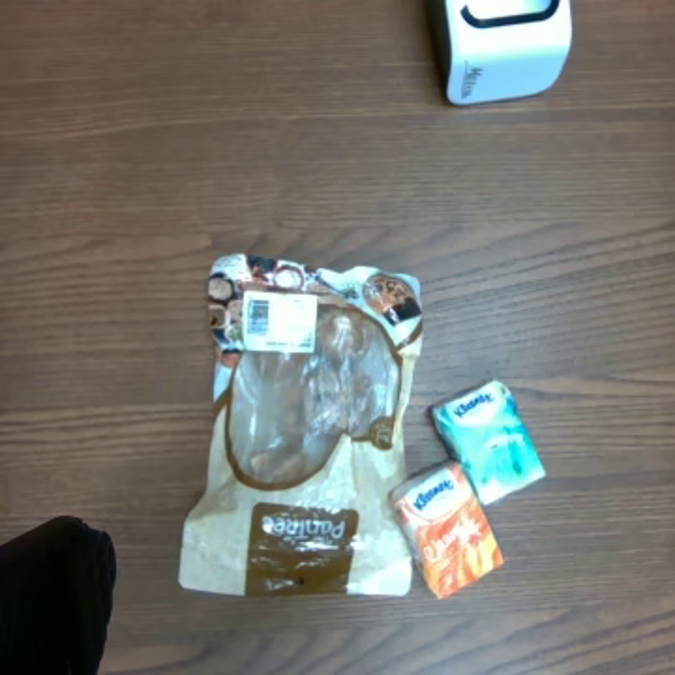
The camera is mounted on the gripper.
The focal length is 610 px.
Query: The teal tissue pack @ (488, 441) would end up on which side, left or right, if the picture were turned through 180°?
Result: left
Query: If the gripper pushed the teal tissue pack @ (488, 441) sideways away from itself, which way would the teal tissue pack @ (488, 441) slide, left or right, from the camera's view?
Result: right
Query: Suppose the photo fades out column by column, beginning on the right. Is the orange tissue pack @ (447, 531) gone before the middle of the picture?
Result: yes
